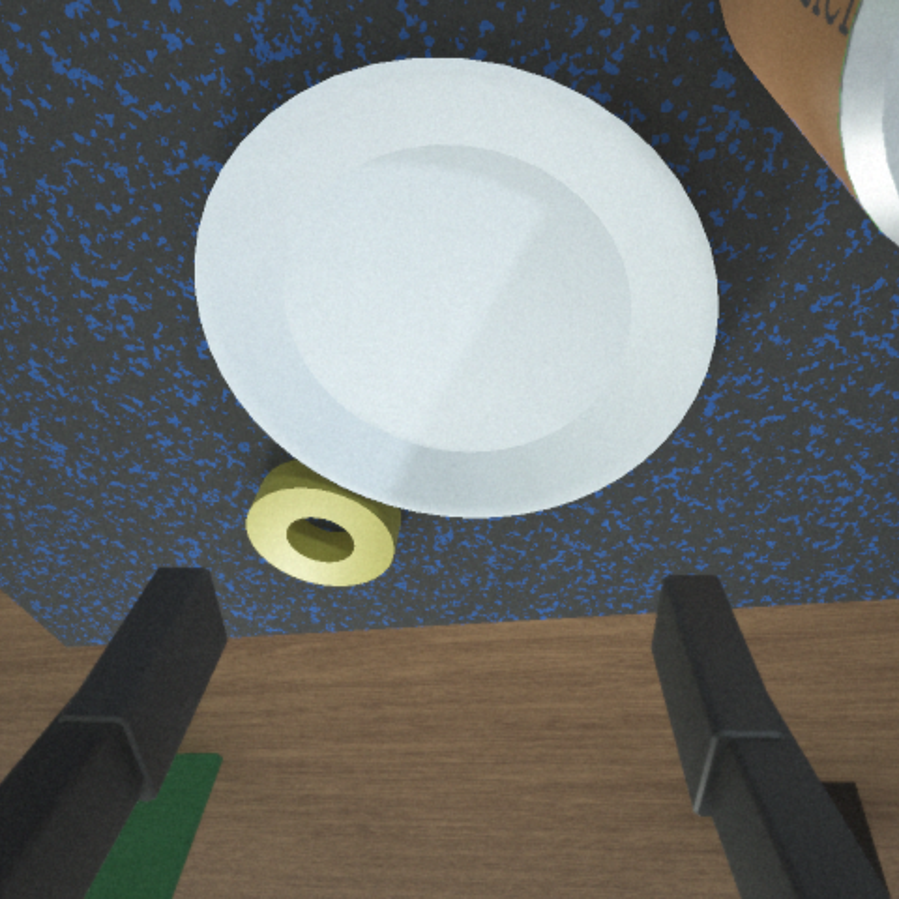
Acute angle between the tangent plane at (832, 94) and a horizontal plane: 89°
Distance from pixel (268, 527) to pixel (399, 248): 149 mm
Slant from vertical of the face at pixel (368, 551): 90°
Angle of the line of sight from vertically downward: 43°
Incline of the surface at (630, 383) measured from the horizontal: 30°
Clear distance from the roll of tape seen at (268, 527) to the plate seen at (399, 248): 4 mm
